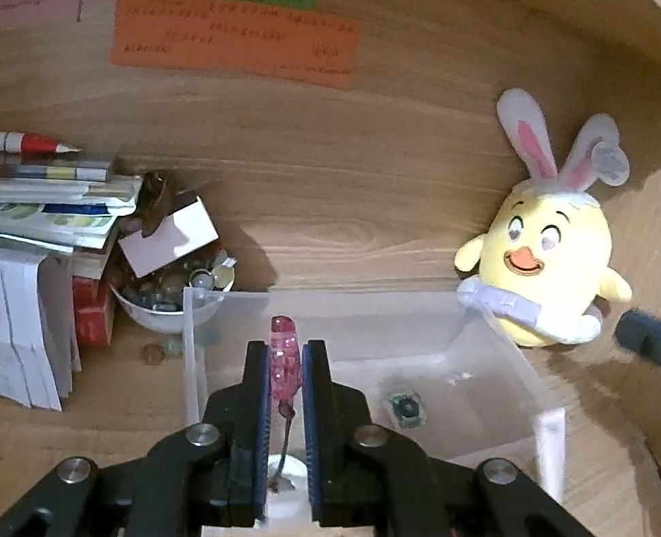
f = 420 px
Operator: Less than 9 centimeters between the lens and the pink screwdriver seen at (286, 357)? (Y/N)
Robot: N
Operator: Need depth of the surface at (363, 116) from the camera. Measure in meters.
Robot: around 0.370 meters
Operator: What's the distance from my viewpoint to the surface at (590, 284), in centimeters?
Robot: around 37.2 centimeters
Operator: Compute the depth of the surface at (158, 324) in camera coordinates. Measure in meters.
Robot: around 0.308 meters
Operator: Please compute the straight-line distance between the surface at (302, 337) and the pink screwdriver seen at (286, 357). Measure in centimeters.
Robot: around 22.1 centimeters
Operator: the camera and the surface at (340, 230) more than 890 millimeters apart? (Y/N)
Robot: N
